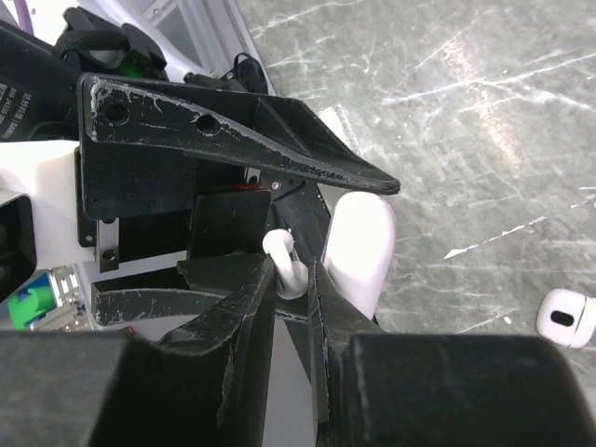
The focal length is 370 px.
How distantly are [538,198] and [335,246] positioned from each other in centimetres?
32.0

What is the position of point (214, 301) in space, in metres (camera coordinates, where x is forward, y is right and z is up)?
(0.182, -0.045, -0.040)

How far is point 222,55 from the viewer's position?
537 millimetres

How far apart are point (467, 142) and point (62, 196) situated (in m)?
0.38

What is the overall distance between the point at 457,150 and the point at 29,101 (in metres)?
0.38

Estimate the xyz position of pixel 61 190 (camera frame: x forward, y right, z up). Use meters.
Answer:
(0.157, -0.105, 0.013)

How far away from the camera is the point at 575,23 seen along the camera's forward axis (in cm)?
36.0

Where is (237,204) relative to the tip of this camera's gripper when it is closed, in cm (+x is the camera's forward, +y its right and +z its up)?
(5.7, -3.3, 2.8)

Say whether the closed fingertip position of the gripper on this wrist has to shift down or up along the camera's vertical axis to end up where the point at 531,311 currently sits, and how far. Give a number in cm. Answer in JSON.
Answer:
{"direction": "down", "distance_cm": 7.5}

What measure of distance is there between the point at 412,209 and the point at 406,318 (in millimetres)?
128

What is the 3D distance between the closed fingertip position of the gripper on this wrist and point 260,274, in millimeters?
27

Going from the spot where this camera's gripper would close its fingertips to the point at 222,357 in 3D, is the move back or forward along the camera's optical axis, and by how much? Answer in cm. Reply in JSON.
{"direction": "back", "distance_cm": 9.4}

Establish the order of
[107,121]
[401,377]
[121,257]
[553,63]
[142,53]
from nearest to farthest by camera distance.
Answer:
[401,377] < [107,121] < [121,257] < [142,53] < [553,63]

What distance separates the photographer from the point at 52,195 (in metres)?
0.16

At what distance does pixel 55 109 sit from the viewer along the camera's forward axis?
0.638 feet

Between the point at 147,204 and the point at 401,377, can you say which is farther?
the point at 147,204

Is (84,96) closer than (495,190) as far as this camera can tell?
Yes

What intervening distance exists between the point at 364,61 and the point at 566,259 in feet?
1.03

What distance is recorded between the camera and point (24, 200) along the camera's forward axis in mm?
150

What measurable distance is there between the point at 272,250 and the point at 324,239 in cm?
33.1

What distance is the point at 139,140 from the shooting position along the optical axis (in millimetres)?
140

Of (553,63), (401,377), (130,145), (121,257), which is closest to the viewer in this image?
(401,377)

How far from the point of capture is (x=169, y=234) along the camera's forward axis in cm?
19.9

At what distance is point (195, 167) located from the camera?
0.18 meters

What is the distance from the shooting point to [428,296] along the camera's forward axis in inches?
16.54

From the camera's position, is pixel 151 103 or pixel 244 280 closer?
pixel 151 103

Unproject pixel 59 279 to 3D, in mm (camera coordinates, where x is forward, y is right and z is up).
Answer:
(708, -480, -114)
